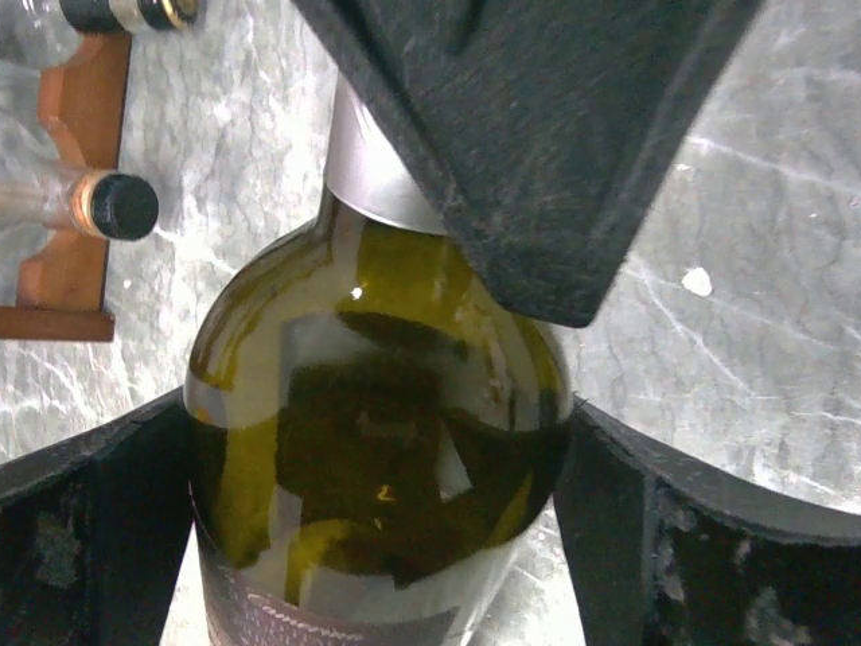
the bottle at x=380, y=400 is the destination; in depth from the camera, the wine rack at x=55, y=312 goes closer
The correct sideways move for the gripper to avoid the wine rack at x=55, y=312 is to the right.
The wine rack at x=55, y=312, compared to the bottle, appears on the left side in the image.
